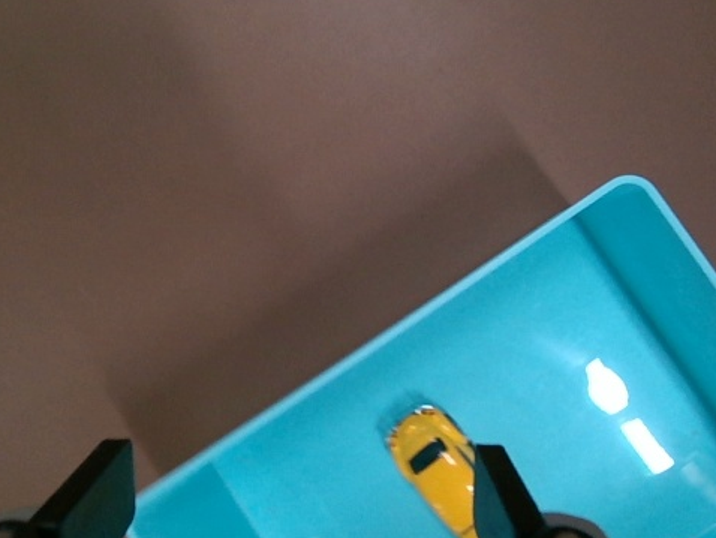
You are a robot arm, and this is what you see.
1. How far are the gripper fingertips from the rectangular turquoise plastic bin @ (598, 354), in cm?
27cm
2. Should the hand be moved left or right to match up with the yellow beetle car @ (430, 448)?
right
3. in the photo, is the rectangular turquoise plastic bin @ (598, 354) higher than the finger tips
yes
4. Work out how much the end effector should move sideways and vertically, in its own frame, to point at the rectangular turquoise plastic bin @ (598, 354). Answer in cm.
17cm to the right, then 3cm down
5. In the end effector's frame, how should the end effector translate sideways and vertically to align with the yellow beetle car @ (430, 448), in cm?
6cm to the right, then 9cm down
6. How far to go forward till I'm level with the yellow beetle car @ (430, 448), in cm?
18cm
